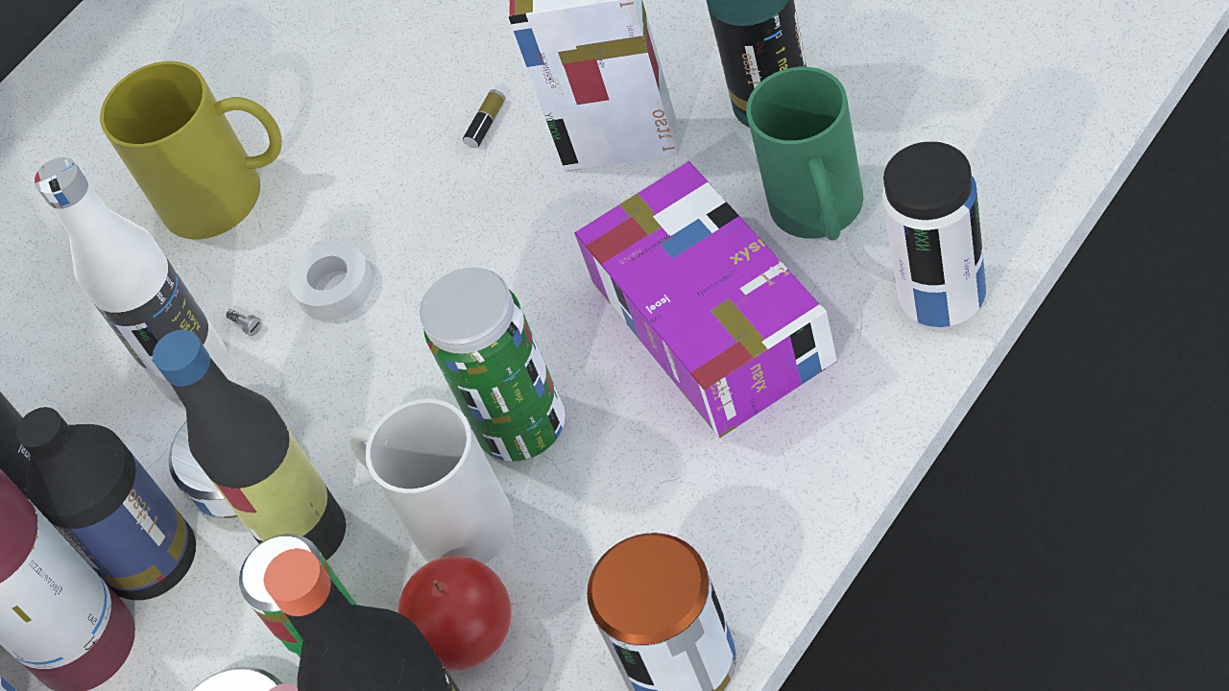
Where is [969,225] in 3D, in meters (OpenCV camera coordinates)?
(0.230, -0.078, 1.260)

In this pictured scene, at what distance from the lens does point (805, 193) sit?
136.7 centimetres

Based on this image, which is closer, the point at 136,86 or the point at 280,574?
the point at 280,574

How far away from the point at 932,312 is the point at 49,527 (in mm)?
600

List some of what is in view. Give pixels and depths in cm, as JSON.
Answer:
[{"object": "bottle", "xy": [124, 272], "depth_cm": 133.2}, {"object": "bolt", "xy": [246, 322], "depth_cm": 145.9}]

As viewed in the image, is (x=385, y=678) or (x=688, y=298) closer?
(x=385, y=678)

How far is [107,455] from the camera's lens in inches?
49.80

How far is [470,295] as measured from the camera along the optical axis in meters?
1.253

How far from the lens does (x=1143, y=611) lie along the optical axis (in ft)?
6.732

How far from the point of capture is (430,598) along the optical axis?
1231 millimetres

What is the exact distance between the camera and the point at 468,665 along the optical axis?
48.97 inches

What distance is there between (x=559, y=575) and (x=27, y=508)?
1.129 feet

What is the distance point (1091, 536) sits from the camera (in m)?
2.113

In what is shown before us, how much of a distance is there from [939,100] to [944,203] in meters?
0.246

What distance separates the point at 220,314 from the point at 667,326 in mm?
380

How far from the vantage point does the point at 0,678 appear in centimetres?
127.0

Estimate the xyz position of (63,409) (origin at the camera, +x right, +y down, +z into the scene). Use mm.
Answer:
(-416, 48, 1469)
